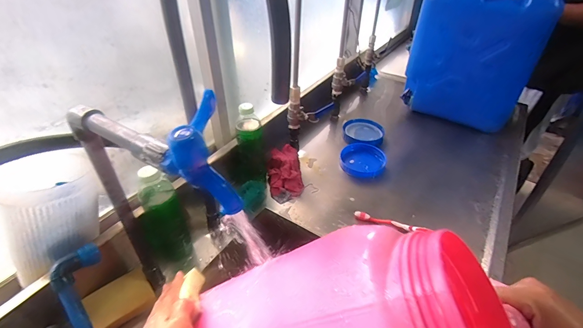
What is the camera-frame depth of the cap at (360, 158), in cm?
85.4
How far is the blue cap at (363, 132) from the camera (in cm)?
96.0
